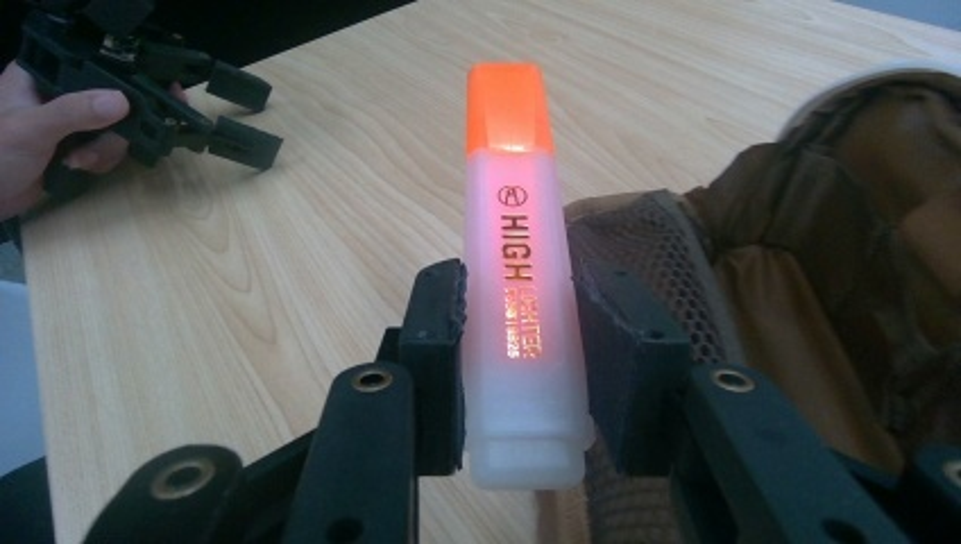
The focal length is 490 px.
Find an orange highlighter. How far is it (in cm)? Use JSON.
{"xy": [524, 381], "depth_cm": 8.2}
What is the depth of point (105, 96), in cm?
25.7
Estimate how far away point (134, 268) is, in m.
0.279
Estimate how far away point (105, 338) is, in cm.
24.6
